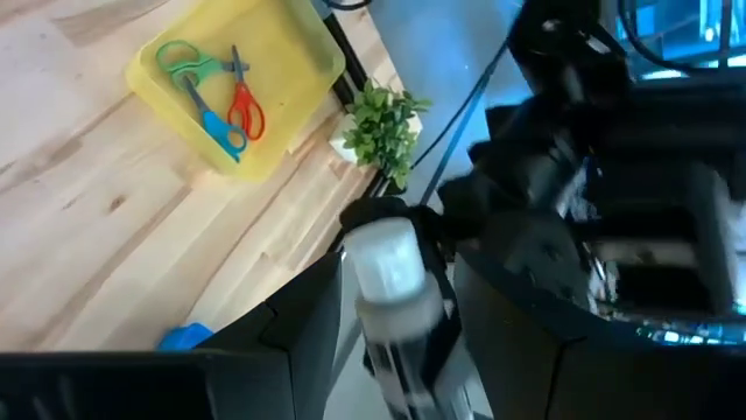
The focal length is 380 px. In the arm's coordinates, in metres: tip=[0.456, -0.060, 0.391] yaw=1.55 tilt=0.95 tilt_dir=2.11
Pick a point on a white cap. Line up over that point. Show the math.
White cap: at (381, 249)
Spot straight below the gripper: (66, 248)
Offset right in the picture ≈ 0.017 m
Offset up in the picture ≈ 0.006 m
Picture right, in the arm's axes = (cos(yaw), sin(yaw)) = (cos(1.55), sin(1.55)) = (0.021, 1.000)
Picture up, in the arm's axes = (-sin(yaw), cos(yaw)) = (-1.000, 0.021)
Move = offset right · picture right + offset up · picture up = 0.017 · (0.021, 1.000) + 0.006 · (-1.000, 0.021) = (-0.006, 0.017) m
Target = tip + move = (0.456, -0.060) + (-0.006, 0.017) = (0.450, -0.043) m
Distance to move = √((-0.006)² + 0.017²) = 0.018 m
Lined up already (within 0.02 m)? 0.018 < 0.02, so yes
